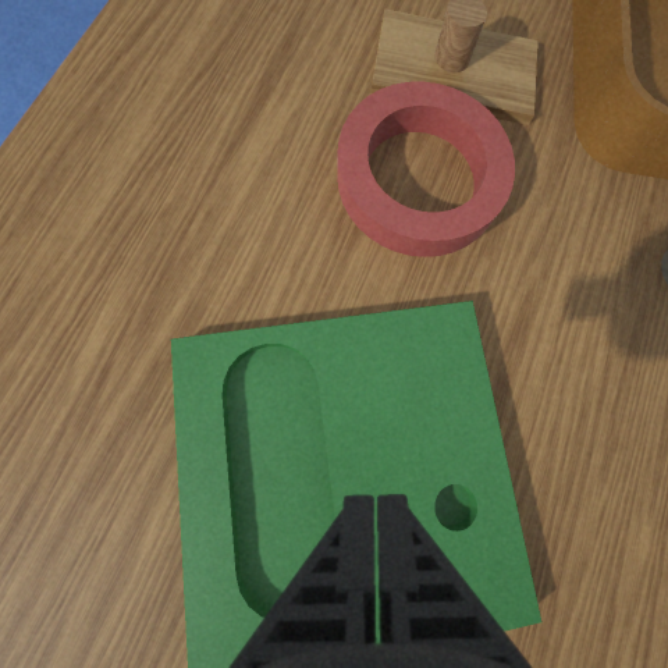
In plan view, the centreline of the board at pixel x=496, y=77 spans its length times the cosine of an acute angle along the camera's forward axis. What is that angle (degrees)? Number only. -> 79
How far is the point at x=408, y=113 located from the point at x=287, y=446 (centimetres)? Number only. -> 22.3
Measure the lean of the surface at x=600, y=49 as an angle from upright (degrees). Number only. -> 0
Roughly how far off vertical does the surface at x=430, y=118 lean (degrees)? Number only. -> 0
